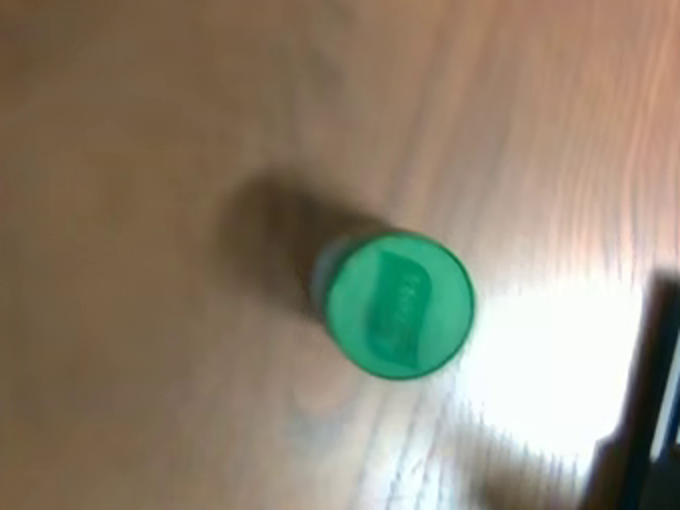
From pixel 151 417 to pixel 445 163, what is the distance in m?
0.219

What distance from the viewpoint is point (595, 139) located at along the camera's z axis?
37.7cm

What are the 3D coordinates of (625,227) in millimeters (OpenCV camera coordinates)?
(162, -16, 383)

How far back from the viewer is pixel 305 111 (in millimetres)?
357

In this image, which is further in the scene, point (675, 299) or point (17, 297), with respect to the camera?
point (675, 299)

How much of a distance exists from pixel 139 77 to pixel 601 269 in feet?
0.920

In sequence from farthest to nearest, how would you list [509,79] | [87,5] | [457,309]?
[509,79] > [87,5] > [457,309]

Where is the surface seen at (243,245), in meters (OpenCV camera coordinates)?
(-0.054, -0.005, 0.359)

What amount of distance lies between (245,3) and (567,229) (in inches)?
8.60

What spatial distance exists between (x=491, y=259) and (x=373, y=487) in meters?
0.149

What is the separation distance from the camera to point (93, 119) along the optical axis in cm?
34.3

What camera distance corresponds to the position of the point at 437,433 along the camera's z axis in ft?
1.253

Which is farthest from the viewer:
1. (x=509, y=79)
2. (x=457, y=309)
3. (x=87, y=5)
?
(x=509, y=79)

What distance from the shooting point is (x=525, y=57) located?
1.207 feet

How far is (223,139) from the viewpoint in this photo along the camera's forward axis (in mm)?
353

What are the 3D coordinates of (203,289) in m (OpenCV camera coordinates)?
(-0.077, 0.019, 0.359)

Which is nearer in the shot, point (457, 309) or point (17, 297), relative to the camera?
point (457, 309)

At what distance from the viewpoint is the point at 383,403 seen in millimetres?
377

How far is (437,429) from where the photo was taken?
38.2cm

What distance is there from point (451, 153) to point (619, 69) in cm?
10.5

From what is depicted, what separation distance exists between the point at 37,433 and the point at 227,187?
177 mm

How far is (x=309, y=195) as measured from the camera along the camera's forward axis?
1.183ft

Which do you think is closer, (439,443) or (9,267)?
(9,267)
